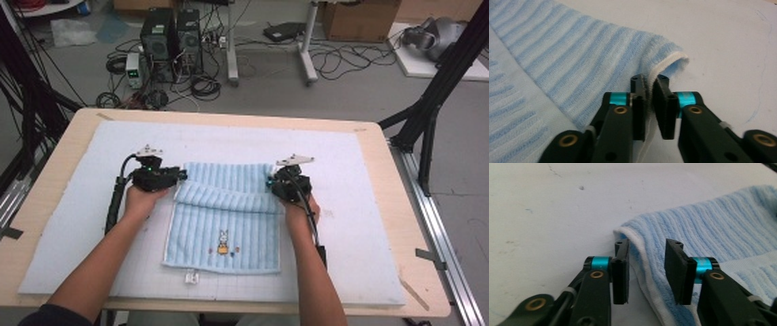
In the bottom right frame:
[INFO] 3D dist the towel seen at (709, 224) to the spot at (631, 209): 9.9 cm
[INFO] the towel seen at (709, 224) range from camera: 18.4 cm
[INFO] the spot at (628, 180) depth: 19.8 cm
[INFO] the spot at (498, 311) distance from lens: 8.5 cm
[INFO] the spot at (657, 295) camera depth: 9.2 cm
